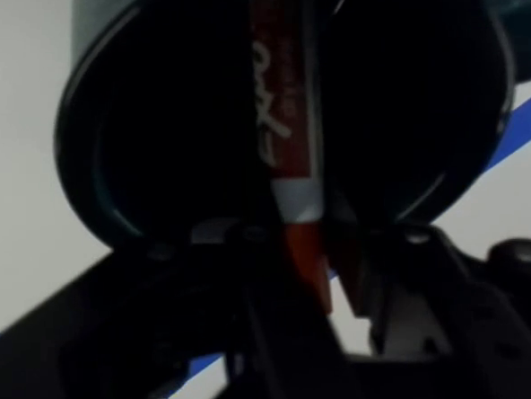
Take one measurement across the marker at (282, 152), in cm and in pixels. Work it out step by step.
Physical size ≈ 1.5 cm
Edge pixels: (260, 154), (322, 149)
Size in pixels = √((322 - 260)² + (154 - 149)²) = 62 px
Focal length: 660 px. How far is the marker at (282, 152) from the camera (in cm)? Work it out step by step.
Depth = focal length × physical size / size in pixels = 660 × 1.5 / 62 = 16.0 cm
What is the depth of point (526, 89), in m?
0.273
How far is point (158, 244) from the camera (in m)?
0.121
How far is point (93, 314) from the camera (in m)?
0.102
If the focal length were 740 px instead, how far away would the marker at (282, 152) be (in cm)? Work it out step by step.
Depth = focal length × physical size / size in pixels = 740 × 1.5 / 62 = 17.9 cm
